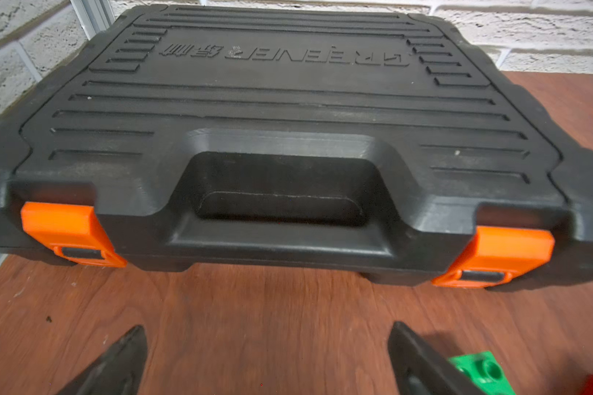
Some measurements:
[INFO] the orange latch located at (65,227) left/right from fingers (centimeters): left by 9.9
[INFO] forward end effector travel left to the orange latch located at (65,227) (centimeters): 3.6
